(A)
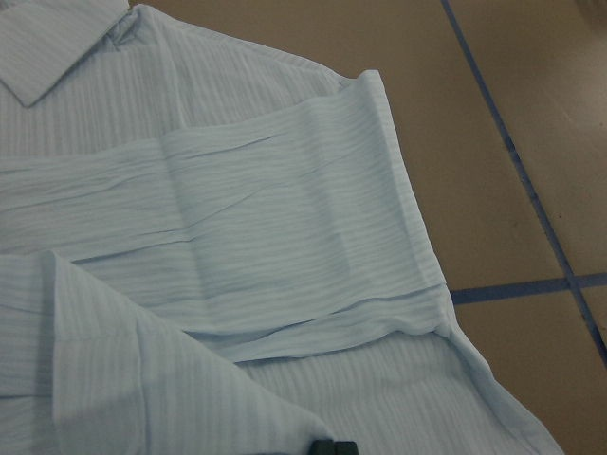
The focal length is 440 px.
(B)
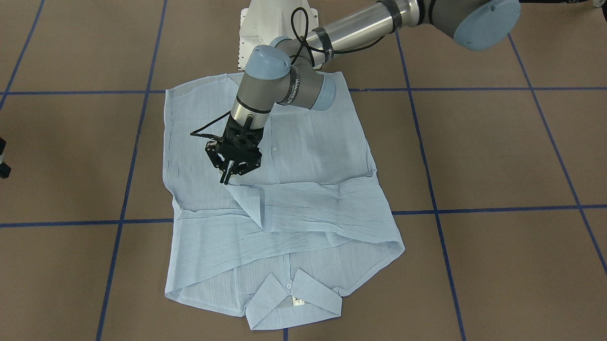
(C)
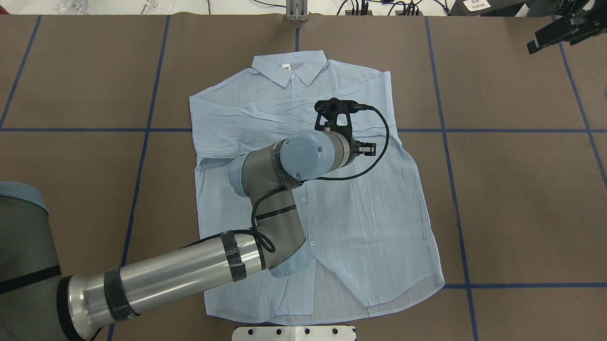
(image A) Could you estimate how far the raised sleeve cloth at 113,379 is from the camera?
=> From the look of it, the raised sleeve cloth at 113,379 is 7.0 inches from the camera.
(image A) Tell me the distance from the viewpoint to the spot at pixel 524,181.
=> The photo places the spot at pixel 524,181 at a depth of 14.8 inches.
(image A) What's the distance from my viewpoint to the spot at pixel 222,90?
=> From the look of it, the spot at pixel 222,90 is 11.9 inches from the camera.
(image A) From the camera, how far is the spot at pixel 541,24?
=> The distance between the lens and the spot at pixel 541,24 is 20.5 inches.
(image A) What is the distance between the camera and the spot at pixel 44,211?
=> Seen from the camera, the spot at pixel 44,211 lies at a depth of 8.7 inches.
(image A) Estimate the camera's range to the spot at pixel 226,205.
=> The camera is separated from the spot at pixel 226,205 by 10.3 inches.
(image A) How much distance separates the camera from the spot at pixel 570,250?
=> From the look of it, the spot at pixel 570,250 is 14.0 inches from the camera.
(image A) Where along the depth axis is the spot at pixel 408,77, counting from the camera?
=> Looking through the camera, the spot at pixel 408,77 is about 15.1 inches away.
